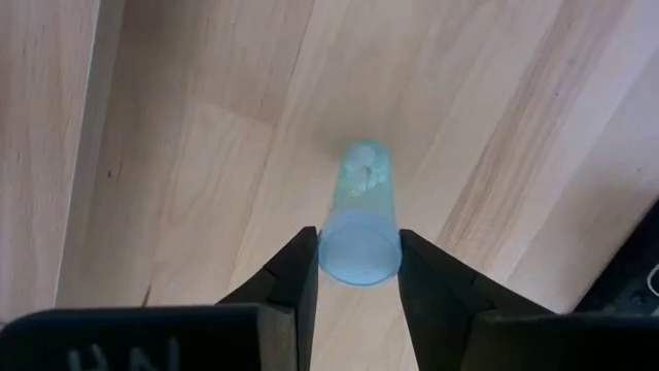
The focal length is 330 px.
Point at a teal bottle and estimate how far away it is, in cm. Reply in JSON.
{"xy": [358, 229], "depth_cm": 9.4}
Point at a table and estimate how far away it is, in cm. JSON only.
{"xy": [206, 134], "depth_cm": 15.2}
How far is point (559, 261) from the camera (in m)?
0.17
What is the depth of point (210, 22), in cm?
13.6
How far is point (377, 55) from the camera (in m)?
0.14
